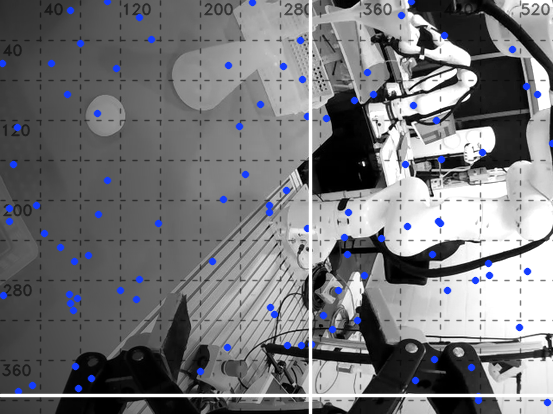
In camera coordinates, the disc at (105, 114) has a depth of 34.3 centimeters.
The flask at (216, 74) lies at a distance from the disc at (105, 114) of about 16.9 centimeters.
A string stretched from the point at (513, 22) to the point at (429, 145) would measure 293.4 centimeters.
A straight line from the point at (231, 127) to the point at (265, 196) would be 15.2 centimeters long.
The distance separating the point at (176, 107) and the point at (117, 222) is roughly 20.3 centimeters.
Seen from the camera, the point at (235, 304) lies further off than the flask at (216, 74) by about 29.0 centimeters.
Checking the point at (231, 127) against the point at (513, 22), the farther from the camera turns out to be the point at (231, 127).
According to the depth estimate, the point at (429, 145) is 291.9 centimeters from the camera.
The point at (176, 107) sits 45.0 centimeters from the camera.
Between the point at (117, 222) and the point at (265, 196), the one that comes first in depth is the point at (117, 222).
